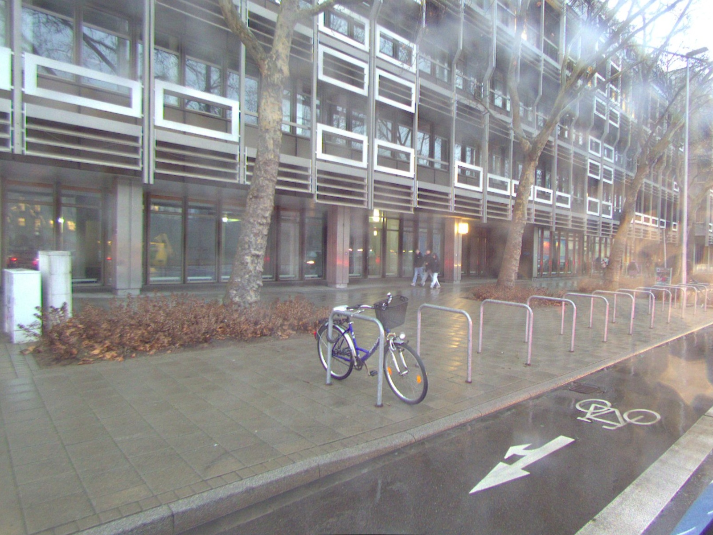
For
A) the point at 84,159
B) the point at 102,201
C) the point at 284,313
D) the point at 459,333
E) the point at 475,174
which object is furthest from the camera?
the point at 475,174

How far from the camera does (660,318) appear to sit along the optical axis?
1149cm

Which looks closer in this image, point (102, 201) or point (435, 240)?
point (102, 201)

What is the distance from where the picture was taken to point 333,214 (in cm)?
1714

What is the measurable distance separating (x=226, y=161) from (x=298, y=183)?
2574mm

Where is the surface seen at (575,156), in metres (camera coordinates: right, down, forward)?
(13.94, -6.75, 27.52)

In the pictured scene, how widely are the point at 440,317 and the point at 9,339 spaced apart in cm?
797

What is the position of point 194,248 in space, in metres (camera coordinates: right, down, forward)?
(-9.88, -1.09, 27.48)

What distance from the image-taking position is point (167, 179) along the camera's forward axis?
498 inches

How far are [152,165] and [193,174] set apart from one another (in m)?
1.20

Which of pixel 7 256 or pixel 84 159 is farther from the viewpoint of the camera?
pixel 7 256

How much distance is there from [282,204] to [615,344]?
13.7m

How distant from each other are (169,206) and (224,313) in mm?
12903

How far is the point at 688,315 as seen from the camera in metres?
12.3

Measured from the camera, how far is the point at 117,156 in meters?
11.6

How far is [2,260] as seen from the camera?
12.6 m

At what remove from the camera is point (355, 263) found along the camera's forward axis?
71.2 ft

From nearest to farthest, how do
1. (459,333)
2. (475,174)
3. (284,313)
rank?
1. (284,313)
2. (459,333)
3. (475,174)

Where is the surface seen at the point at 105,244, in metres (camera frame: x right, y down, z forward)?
(-7.85, -0.69, 14.16)

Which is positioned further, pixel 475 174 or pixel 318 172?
pixel 475 174

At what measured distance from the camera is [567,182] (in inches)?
1229

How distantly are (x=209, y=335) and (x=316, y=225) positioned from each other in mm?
16979

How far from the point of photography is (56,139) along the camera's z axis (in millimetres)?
10692
